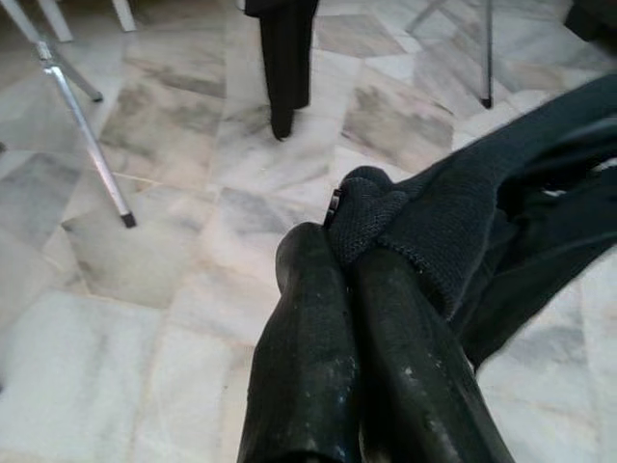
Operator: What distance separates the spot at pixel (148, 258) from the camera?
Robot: 844 mm
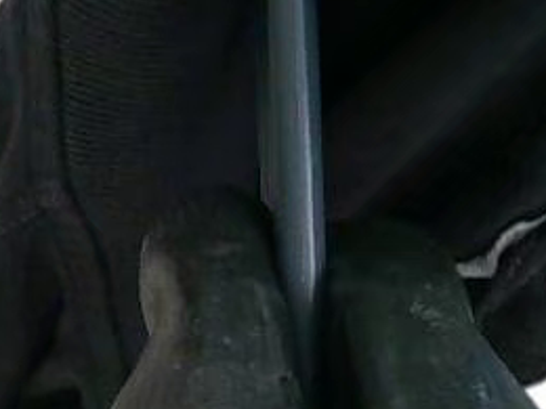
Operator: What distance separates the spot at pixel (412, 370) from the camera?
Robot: 64 mm
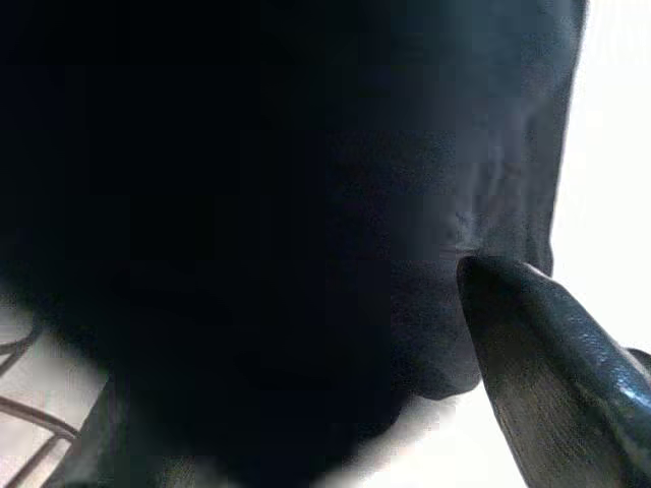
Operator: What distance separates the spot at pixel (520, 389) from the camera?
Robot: 69 mm
